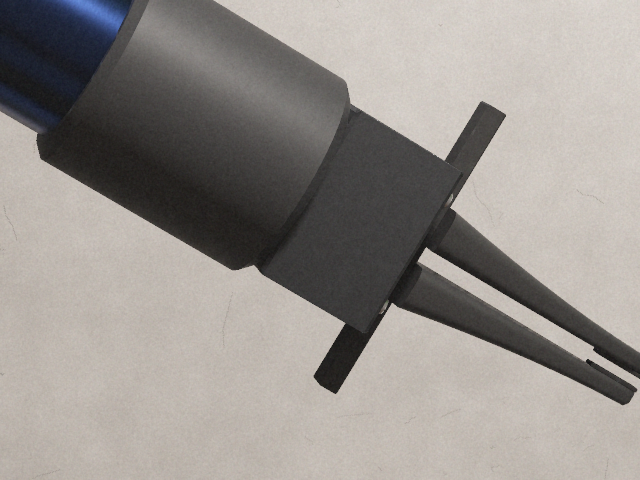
* **the spot at pixel (365, 172) observed depth:** 29.0 in
* **camera range to the spot at pixel (326, 175):** 28.9 in
* **the spot at pixel (437, 186) z-depth:** 29.1 in
* **farthest of the spot at pixel (404, 191) and the spot at pixel (184, 270):** The spot at pixel (184, 270)
